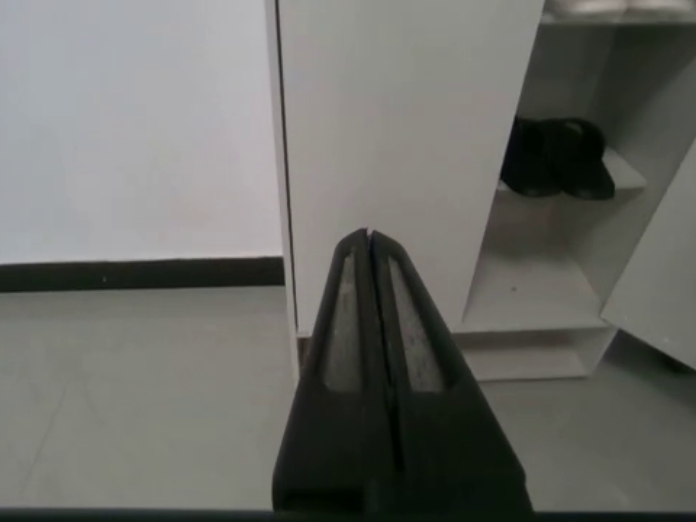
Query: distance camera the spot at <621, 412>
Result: 75.5 centimetres
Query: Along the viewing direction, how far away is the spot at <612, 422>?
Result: 74.1 centimetres
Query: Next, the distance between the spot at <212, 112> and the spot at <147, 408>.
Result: 46.5 centimetres
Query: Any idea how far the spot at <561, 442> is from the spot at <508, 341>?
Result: 17.3 centimetres
